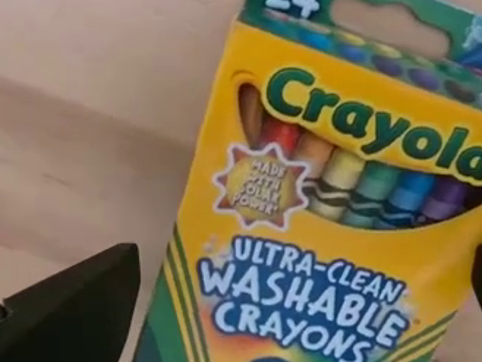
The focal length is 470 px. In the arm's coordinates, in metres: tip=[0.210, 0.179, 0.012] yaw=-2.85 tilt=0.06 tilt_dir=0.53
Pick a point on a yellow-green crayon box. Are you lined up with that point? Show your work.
Yellow-green crayon box: at (352, 192)
Going straight down, the gripper lands at: (322, 258)
Offset right in the picture ≈ 0.005 m
Offset up in the picture ≈ 0.018 m
Picture right, in the arm's axes = (cos(yaw), sin(yaw)) = (cos(-2.85), sin(-2.85)) = (-0.958, -0.287)
Picture up, in the arm's axes = (-sin(yaw), cos(yaw)) = (0.287, -0.958)
Move = offset right * picture right + offset up * picture up = 0.005 * (-0.958, -0.287) + 0.018 * (0.287, -0.958) = (0.000, -0.019) m
New position = tip + move = (0.210, 0.179) + (0.000, -0.019) = (0.210, 0.160) m
Length of the move = sqrt(0.000^2 + (-0.019)^2) = 0.019 m
Lined up (within 0.02 m)? 0.019 < 0.02, so yes
